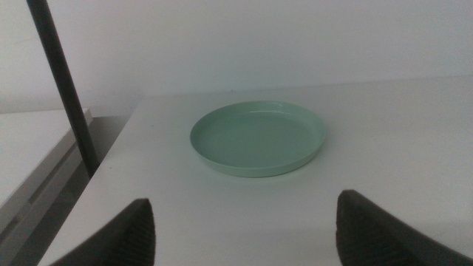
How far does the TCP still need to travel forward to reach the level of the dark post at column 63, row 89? Approximately 0.292 meters
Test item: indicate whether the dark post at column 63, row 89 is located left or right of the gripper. Left
